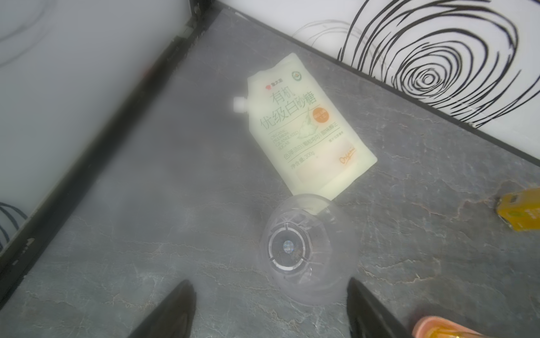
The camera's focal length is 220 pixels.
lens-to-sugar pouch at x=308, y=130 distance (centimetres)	30.9
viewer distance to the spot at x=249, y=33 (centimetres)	36.5
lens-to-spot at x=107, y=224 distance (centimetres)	24.0
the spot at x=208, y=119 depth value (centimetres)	30.1
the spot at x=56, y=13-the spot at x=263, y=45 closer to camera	spot at x=56, y=13
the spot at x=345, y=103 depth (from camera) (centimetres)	35.4
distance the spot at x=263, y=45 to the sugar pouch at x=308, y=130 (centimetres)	16.8
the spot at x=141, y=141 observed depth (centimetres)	27.6
